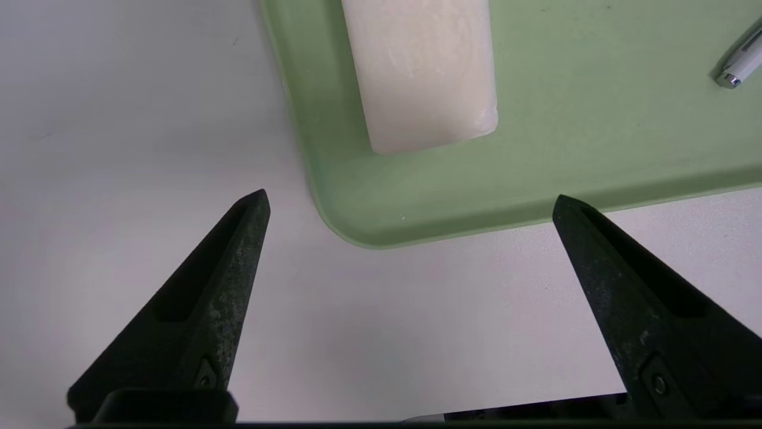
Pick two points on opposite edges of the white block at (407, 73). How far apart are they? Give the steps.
Physical span ≈ 6.0 cm
Edge pixels: (356, 78), (494, 65)
Span in the image = √((494 − 356)² + (78 − 65)²) = 139 px
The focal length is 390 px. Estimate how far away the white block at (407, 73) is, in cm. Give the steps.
Distance from the camera = focal length × physical span / span in the image = 390 × 6.0 / 139 = 16.8 cm
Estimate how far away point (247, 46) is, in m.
0.192
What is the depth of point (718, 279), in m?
0.222
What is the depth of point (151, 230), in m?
0.231
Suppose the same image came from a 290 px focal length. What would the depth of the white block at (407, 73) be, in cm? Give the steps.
Distance from the camera = focal length × physical span / span in the image = 290 × 6.0 / 139 = 12.5 cm
